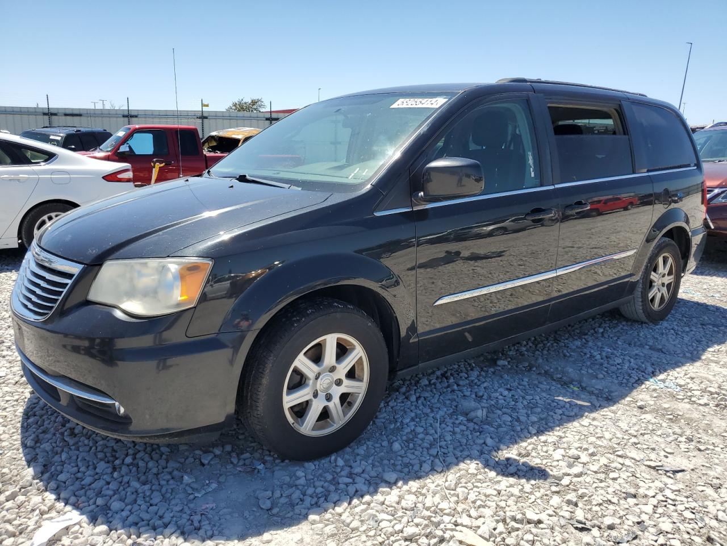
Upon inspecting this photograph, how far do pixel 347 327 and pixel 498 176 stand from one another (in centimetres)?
141

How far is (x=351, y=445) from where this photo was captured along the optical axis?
2.91 metres

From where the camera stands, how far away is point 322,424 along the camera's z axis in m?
2.77

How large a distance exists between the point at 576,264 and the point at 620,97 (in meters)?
1.53

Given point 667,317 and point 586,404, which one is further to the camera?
point 667,317

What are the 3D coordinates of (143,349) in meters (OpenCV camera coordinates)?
(-0.88, 0.30, 2.24)

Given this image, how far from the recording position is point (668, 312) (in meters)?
5.08

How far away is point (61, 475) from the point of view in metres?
2.57

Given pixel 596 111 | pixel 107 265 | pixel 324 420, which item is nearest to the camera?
pixel 107 265

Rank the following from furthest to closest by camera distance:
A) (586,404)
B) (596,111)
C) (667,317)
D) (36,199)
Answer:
(36,199) → (667,317) → (596,111) → (586,404)

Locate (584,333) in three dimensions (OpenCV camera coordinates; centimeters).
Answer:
(185, 50, 471)

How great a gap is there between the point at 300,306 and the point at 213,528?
0.99 m

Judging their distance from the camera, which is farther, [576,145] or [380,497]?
[576,145]

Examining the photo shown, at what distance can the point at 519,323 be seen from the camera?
3.60 meters

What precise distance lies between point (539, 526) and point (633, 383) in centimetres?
181

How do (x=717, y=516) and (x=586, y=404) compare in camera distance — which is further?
(x=586, y=404)

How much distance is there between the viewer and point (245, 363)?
2510mm

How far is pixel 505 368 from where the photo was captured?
3.92m

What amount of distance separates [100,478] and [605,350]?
11.7ft

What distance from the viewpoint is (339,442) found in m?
2.79

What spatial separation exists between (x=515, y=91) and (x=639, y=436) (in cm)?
217

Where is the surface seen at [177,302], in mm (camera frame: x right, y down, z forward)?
(-755, 119, 2285)

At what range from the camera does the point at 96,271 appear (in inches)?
93.9
